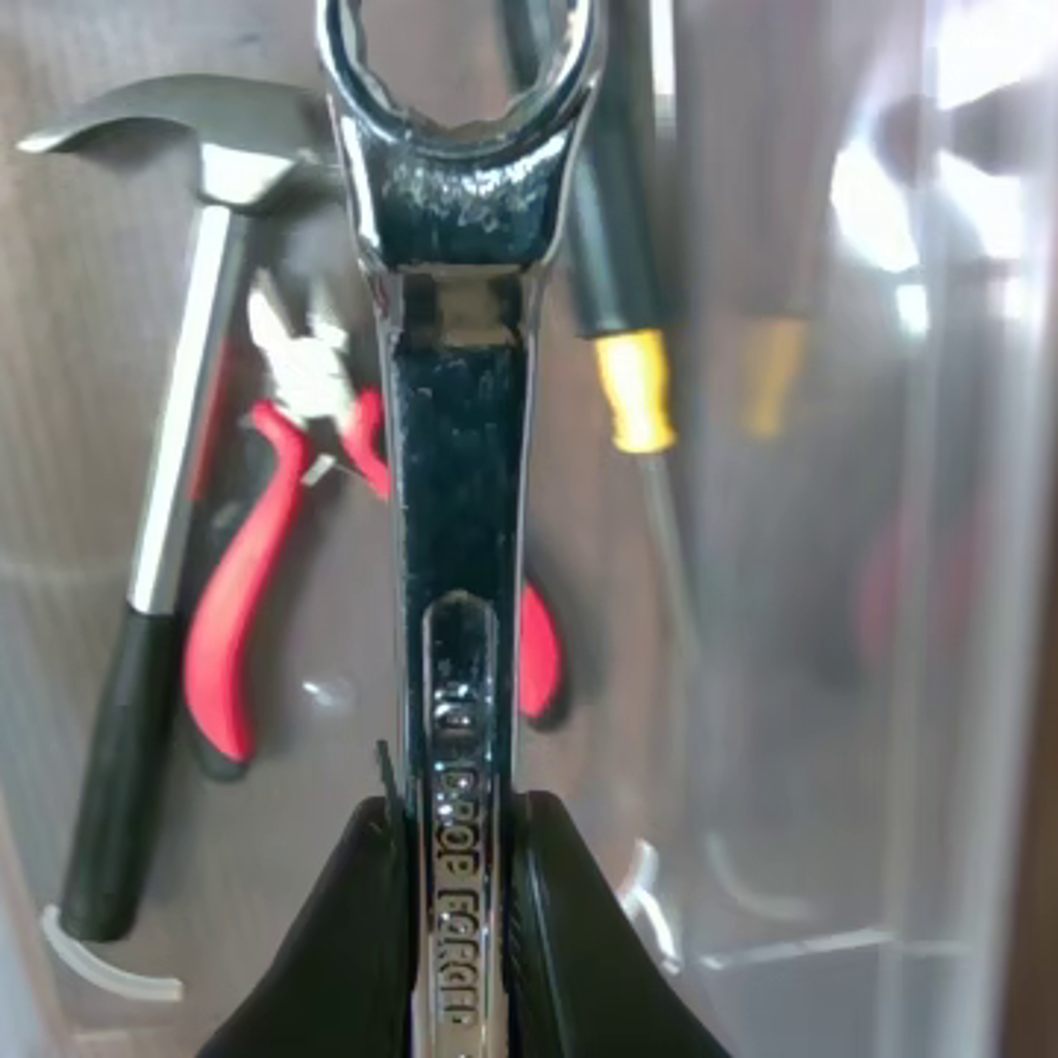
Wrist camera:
Check this for me: is the dark tool handle seen at x=107, y=871 narrower than 0.028 m?
Options: Yes | No
Answer: Yes
If the pliers seen at x=315, y=395 were picked up and set down at the dark tool handle seen at x=107, y=871, which way would it have moved across the image: left or right?
Options: left | right
Answer: left
Should the hammer seen at x=257, y=121 go down or up in the frame in order to reach the pliers seen at x=315, y=395?
Options: down | up
Answer: down
The camera is staying still. Which way should the hammer seen at x=257, y=121 move so it's centred from side to side in the photo?
Options: right | left
Answer: right
Should the hammer seen at x=257, y=121 go down or up in the frame in order to reach the dark tool handle seen at x=107, y=871?
Options: up | down
Answer: down
